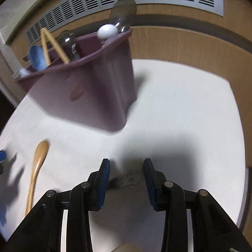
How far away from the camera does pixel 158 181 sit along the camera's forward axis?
8.2cm

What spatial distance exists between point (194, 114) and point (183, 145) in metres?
0.054

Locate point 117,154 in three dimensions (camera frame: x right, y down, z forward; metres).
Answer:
(-0.010, 0.033, 0.139)

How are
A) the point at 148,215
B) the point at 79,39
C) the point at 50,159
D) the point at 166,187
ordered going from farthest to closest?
the point at 50,159 > the point at 79,39 > the point at 148,215 > the point at 166,187

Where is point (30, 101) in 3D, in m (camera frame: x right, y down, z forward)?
(-0.295, -0.082, 0.277)

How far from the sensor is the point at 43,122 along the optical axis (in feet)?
0.663

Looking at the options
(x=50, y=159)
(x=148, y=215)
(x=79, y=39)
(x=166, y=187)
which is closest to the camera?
(x=166, y=187)

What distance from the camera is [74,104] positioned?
4.70 inches

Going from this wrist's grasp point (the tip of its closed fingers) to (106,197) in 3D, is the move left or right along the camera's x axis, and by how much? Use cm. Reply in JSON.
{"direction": "left", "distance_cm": 2.2}

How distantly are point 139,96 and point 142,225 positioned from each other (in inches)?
6.96

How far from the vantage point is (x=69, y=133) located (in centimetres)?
17.1

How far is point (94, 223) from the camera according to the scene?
0.313 feet

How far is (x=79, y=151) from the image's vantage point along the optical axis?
15.1cm

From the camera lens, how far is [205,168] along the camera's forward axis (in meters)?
0.108

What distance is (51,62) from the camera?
0.167 m

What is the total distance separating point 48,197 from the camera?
58mm

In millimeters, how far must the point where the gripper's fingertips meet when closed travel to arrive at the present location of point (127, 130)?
45

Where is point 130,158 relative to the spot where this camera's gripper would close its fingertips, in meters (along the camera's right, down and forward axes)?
(0.004, -0.005, 0.006)

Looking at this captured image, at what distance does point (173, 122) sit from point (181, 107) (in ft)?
0.100

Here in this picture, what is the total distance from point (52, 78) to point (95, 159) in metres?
0.104

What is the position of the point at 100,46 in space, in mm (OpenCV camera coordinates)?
(-32, -100, 124)

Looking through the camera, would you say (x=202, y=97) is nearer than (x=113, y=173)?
No

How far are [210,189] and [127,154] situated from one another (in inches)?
4.22

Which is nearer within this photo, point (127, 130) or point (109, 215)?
point (109, 215)

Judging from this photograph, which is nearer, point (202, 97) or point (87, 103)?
point (87, 103)

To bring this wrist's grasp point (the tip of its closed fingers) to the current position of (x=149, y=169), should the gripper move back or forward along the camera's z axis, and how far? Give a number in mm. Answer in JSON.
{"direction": "back", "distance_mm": 30}

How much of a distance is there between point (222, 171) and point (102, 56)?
169 millimetres
